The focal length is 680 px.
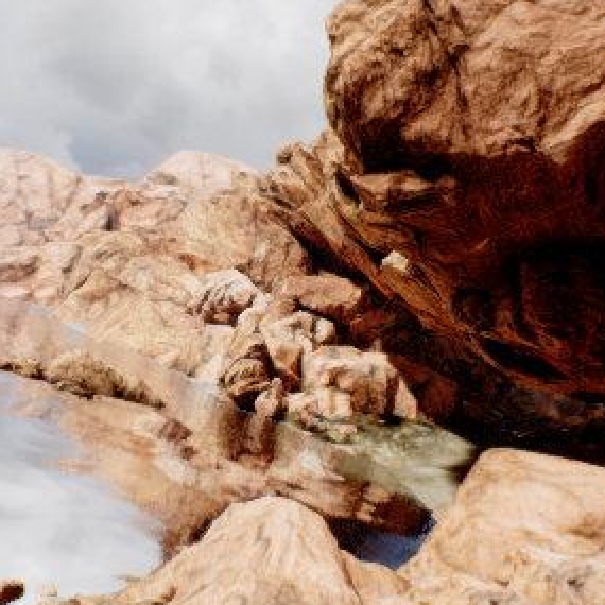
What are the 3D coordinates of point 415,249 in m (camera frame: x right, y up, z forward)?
(7.47, 3.66, 47.63)

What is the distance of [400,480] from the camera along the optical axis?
55.3 meters

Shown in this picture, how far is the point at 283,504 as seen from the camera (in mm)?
11019

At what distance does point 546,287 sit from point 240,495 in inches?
887

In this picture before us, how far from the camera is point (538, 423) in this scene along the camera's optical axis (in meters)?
81.4

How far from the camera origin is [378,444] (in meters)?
64.4

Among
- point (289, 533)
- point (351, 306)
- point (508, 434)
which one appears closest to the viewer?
point (289, 533)

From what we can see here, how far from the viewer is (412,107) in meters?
39.4

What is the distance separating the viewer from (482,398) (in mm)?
80739

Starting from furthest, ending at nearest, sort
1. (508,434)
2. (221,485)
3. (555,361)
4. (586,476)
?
(508,434) > (555,361) > (221,485) > (586,476)

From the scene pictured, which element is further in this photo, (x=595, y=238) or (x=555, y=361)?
(x=555, y=361)

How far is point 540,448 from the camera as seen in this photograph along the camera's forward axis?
67619 millimetres

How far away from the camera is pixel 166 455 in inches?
1466

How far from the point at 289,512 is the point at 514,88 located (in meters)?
31.0

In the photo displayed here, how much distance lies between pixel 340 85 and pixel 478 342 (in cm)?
2065

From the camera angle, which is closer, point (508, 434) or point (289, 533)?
point (289, 533)

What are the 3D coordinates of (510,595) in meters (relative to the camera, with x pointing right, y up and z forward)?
(2.84, -4.09, 9.96)

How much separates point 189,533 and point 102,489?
4.41 meters

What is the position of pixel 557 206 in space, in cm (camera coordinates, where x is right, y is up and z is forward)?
(1348, 516, 3820)

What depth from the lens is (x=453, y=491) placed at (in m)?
52.6

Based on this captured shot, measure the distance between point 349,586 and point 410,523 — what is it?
109 ft

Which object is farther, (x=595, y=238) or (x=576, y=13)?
(x=595, y=238)

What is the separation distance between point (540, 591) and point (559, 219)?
106 ft
